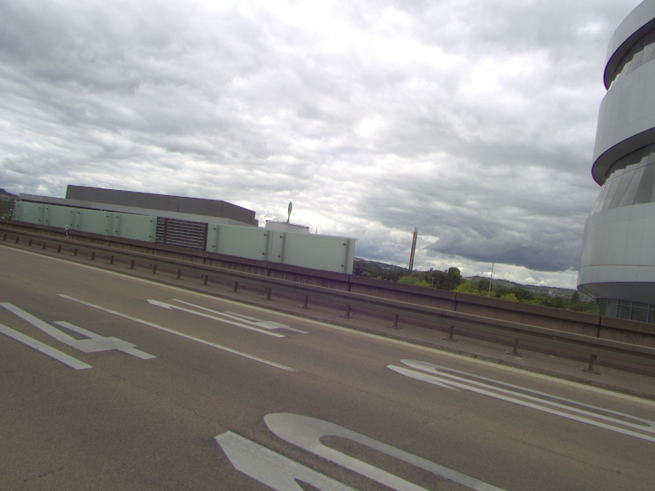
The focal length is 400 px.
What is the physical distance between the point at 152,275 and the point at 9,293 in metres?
5.97

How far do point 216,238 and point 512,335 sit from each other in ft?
33.6

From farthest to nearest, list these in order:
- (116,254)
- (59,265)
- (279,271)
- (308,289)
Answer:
(116,254) → (59,265) → (279,271) → (308,289)

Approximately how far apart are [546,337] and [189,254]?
11934 millimetres

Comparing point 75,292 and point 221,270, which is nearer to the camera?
point 75,292

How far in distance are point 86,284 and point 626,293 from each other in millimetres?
47011

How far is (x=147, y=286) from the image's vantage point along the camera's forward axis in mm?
11812

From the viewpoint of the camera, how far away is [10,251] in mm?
16436

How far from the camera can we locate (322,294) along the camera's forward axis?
10416 millimetres

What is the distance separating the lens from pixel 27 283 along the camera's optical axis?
9380 mm

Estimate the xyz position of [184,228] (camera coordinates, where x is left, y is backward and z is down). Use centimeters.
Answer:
(547, -1550, -60)

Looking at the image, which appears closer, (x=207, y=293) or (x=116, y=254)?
(x=207, y=293)

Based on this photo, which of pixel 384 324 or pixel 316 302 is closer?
pixel 384 324

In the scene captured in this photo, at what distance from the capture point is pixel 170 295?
10.6 meters

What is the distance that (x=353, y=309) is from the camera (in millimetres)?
11347

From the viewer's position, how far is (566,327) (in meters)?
8.64

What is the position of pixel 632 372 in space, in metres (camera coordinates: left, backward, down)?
(-6.11, -7.93, 2.45)

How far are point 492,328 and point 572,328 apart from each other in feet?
6.37

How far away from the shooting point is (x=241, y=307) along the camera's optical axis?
1014 centimetres

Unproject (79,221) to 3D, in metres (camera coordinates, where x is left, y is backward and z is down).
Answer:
(11.58, -19.05, -1.09)

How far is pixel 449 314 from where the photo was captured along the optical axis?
863 centimetres

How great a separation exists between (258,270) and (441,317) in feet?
21.6

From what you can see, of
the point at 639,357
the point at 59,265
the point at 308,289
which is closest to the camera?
the point at 639,357
